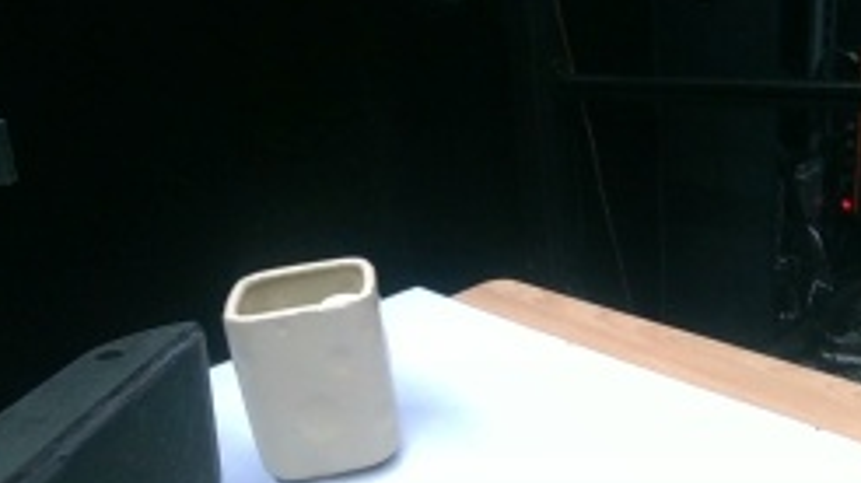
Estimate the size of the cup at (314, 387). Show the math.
Actual size ≈ 13.4 cm
Edge pixels: (294, 264), (330, 478)
Size in pixels = √((330 - 294)² + (478 - 264)²) = 217 px
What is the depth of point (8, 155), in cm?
30.5
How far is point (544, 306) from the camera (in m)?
0.715
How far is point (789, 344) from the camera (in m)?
1.857
